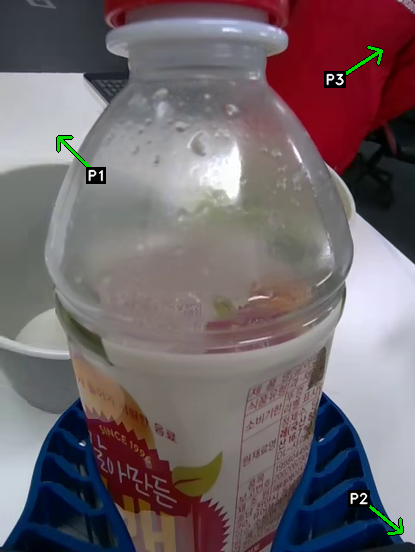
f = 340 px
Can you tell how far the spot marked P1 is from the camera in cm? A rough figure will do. roughly 69 cm
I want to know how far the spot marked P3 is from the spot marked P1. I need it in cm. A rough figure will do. roughly 75 cm
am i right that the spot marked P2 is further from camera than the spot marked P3 no
